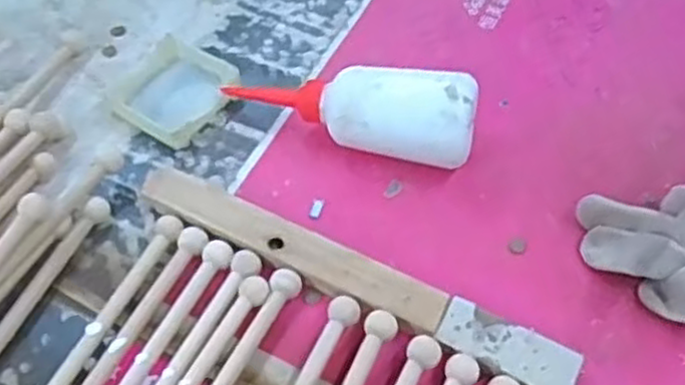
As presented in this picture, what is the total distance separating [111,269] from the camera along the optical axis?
18.92 inches

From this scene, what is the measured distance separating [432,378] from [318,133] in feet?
0.636

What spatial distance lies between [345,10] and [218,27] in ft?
0.338

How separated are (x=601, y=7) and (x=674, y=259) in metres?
0.248

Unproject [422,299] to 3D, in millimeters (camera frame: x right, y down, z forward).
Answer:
(47, 63, 445)

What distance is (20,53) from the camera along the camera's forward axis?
58.3cm

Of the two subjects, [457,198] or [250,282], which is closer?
[250,282]

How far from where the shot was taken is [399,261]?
1.604 ft

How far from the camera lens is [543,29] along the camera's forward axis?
595mm

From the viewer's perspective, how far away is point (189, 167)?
1.728ft

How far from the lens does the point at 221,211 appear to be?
18.99 inches

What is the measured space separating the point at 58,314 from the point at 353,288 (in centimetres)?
18.2

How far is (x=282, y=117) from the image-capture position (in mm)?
545

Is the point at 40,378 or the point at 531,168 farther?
the point at 531,168

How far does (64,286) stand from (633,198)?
37.4cm

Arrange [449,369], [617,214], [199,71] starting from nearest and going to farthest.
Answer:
[449,369] → [617,214] → [199,71]

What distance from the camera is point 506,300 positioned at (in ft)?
1.547

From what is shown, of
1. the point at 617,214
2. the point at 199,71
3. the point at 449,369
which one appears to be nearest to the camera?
the point at 449,369

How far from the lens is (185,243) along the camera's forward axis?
47.8 centimetres

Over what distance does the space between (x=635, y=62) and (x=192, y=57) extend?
0.339 metres

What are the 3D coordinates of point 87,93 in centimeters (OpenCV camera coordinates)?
(-19.0, -7.4, 56.3)

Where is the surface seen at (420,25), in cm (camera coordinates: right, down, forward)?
(6.2, -13.3, 59.8)

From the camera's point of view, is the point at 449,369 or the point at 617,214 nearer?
the point at 449,369
